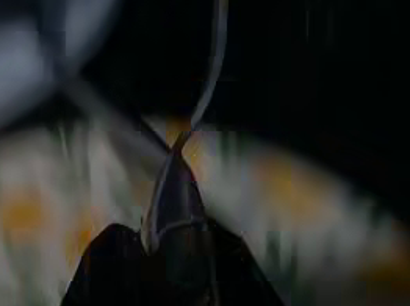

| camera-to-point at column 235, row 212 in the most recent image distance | 7.6 inches. |
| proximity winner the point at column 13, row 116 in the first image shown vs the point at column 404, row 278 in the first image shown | The point at column 404, row 278 in the first image shown. |
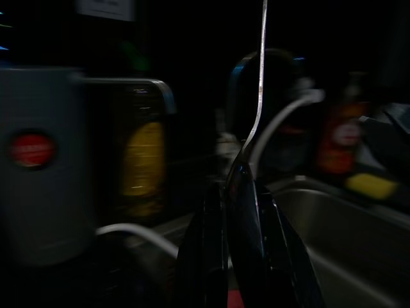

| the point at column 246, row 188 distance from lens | 3.3 inches. |
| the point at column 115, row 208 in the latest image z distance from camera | 17.7 inches. |
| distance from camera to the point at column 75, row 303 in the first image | 3.3 inches. |
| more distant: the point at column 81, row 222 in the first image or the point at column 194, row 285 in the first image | The point at column 81, row 222 in the first image. |
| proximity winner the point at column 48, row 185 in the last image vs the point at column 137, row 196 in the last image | The point at column 48, row 185 in the last image. |
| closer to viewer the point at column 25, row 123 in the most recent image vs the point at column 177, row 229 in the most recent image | The point at column 25, row 123 in the most recent image. |
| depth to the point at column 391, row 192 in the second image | 23.1 inches. |
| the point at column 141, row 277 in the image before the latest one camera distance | 3.7 inches. |
